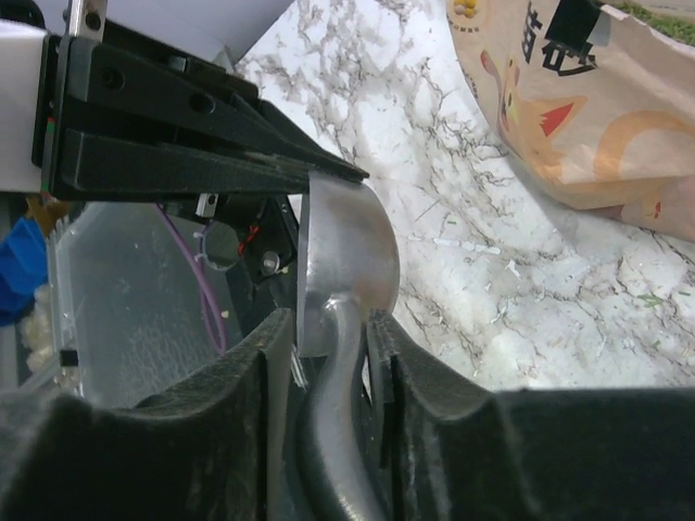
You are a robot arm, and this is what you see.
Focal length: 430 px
Which way should the camera pan to bring the bag at column 582, row 89 to the middle of the frame: right or left?
A. right B. left
Answer:
A.
If the bag at column 582, row 89 were dragged vertically to the bottom of the photo, would the bottom-left quarter contain it?
A. no B. yes
Answer:
A.
